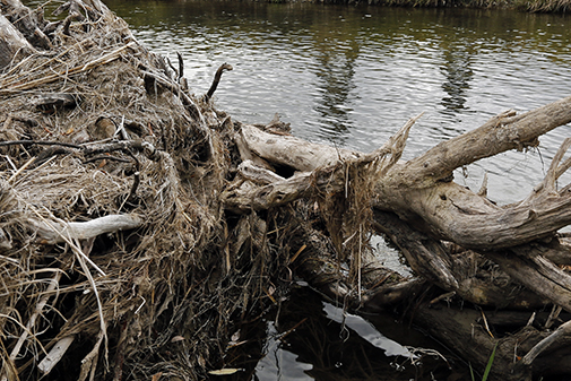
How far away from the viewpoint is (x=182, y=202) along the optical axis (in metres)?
4.28

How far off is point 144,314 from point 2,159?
1224 millimetres

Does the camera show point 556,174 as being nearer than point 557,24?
Yes

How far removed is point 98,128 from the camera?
438cm

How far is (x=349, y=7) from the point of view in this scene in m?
23.3

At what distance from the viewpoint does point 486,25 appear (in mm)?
20097

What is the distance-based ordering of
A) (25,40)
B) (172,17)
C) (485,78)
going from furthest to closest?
1. (172,17)
2. (485,78)
3. (25,40)

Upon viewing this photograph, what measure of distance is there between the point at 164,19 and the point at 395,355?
16.5 metres

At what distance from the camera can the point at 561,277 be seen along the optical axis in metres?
4.10

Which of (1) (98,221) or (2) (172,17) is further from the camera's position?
(2) (172,17)

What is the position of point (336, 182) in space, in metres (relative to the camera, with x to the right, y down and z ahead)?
(0.37, -0.06, 4.73)

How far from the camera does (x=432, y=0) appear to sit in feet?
76.2

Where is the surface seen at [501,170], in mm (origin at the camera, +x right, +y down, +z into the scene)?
(3004, -289, 9099)

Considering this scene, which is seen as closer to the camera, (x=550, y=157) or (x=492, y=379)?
(x=492, y=379)

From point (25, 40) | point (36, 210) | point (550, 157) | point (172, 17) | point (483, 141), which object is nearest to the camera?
point (36, 210)

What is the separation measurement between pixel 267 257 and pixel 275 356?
0.86m

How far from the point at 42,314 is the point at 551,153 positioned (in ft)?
27.3

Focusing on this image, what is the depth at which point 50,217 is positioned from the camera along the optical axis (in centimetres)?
301

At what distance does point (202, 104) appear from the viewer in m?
5.48

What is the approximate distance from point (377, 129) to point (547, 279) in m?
6.75

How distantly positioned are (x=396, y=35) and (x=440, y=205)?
48.4ft

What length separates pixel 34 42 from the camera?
554cm

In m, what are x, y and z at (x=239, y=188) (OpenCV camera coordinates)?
(-0.37, -0.02, 5.21)
